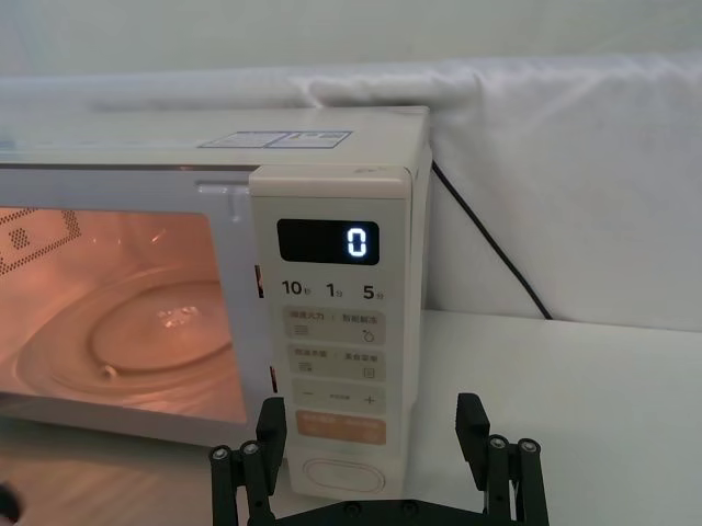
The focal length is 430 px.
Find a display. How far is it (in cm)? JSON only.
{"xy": [327, 240], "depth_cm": 22.0}
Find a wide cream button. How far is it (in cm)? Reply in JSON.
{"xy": [342, 475], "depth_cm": 29.9}
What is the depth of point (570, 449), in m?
0.364
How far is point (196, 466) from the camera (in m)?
0.360
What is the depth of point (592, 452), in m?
0.361
